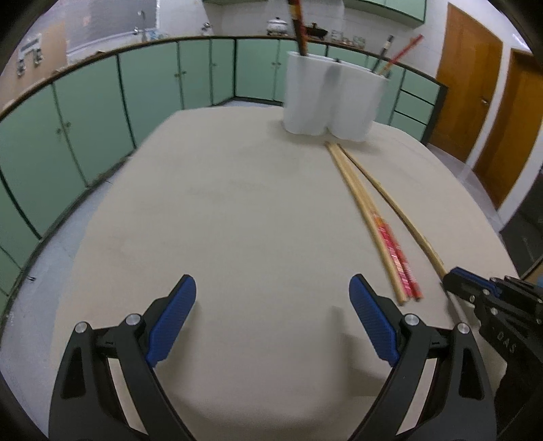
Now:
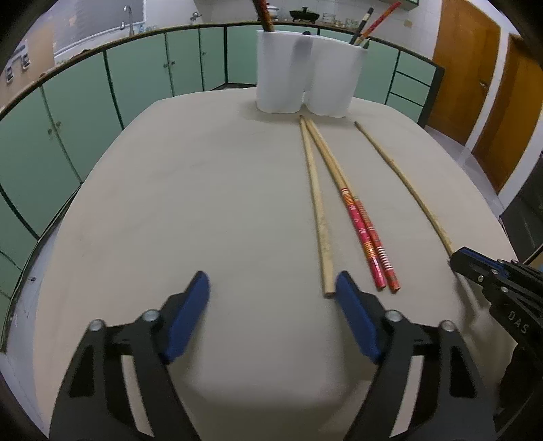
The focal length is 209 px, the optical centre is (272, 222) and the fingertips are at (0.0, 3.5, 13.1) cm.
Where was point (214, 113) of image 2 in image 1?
[246, 131]
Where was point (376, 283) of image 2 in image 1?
[403, 293]
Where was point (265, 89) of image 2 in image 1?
[294, 112]
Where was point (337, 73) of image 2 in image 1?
[362, 101]
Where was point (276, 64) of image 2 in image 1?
[309, 89]
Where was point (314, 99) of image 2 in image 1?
[336, 122]
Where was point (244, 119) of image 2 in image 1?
[273, 139]
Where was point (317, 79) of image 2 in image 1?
[342, 104]
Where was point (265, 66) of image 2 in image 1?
[297, 90]
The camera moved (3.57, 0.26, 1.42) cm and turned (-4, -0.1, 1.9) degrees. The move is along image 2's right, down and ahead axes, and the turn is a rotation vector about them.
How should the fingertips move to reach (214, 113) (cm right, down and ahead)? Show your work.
In image 1: (246, 131)
Lens distortion: too large to triangulate
Depth ≈ 26.5 cm
Right of the camera ≈ -8.4 cm
Down from the camera ≈ -15.9 cm
Offset = (right, down, depth) − fingertips = (-8.4, -15.9, 26.5) − (0.0, 3.5, 13.1) = (-8.4, -19.4, 13.4) cm
Between the fingers? no
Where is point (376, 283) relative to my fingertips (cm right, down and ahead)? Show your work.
In image 1: (403, 293)
Lens distortion: too large to triangulate
Depth ≈ 12.1 cm
Right of the camera ≈ 6.8 cm
Down from the camera ≈ 4.0 cm
Offset = (right, down, depth) − fingertips = (6.8, 4.0, 12.1) − (0.0, 3.5, 13.1) = (6.8, 0.5, -1.0) cm
Between the fingers? no
